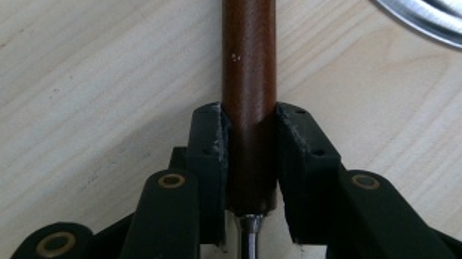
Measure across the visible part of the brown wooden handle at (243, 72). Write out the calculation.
Physical size ≈ 1.5 cm
Opposite edges: (222, 73), (274, 72)
Apparent size = √((274 - 222)² + (73 - 72)²) = 52 px
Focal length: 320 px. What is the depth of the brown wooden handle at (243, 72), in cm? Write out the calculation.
Depth = focal length · physical size / apparent size = 320 · 1.5 / 52 = 9.2 cm
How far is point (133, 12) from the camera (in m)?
0.12
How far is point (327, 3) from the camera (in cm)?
12.3
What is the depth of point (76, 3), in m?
0.12
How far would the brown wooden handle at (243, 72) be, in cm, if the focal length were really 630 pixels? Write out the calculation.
Depth = focal length · physical size / apparent size = 630 · 1.5 / 52 = 18.2 cm
